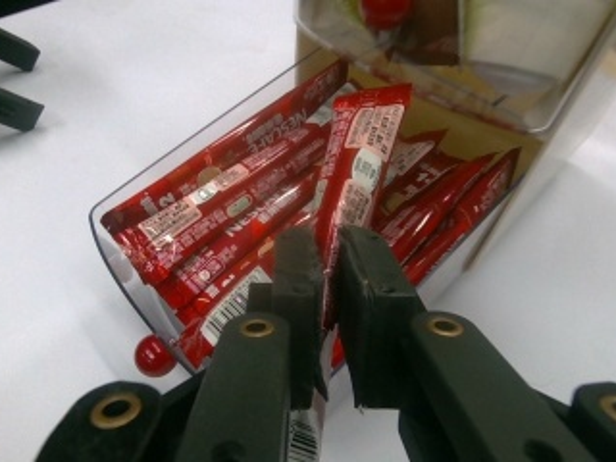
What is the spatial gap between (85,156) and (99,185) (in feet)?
0.110

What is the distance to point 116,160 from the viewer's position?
0.924 feet

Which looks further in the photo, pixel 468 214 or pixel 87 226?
pixel 87 226

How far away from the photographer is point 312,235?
0.104 m

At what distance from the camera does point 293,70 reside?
21.2 cm

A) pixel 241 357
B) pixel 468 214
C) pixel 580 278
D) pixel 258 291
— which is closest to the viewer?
pixel 241 357

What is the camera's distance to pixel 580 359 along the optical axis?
0.209 m

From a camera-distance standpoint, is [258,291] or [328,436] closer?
[258,291]

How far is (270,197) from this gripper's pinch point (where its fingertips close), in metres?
0.091

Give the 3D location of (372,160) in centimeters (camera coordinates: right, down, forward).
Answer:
(1.8, -2.0, 11.8)

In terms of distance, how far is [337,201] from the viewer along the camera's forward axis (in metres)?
0.107

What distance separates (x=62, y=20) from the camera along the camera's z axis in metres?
0.407

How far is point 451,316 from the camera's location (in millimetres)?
74

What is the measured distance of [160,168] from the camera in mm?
187

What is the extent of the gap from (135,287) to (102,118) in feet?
0.641

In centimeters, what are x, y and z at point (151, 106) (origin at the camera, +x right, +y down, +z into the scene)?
(-12.3, -9.7, 32.1)

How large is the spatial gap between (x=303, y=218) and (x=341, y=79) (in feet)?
0.282

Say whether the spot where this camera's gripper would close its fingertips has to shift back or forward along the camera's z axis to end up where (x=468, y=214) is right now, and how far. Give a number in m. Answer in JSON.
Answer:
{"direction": "forward", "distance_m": 0.061}

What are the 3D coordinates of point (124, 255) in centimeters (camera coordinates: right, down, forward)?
(-7.8, 1.0, 17.4)

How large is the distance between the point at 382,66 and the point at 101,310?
0.179 m

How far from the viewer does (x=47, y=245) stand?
23.4 cm

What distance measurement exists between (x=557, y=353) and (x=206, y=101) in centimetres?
28.6

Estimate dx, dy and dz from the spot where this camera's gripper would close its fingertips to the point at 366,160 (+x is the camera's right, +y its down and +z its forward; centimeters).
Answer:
(1.3, -2.6, 0.4)

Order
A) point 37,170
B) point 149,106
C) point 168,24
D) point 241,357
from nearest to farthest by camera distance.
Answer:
point 241,357 < point 37,170 < point 149,106 < point 168,24

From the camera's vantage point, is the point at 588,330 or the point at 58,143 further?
the point at 58,143

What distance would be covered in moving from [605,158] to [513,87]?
8.21 inches

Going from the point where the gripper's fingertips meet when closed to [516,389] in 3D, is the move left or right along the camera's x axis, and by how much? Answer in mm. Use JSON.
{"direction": "right", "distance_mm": 25}
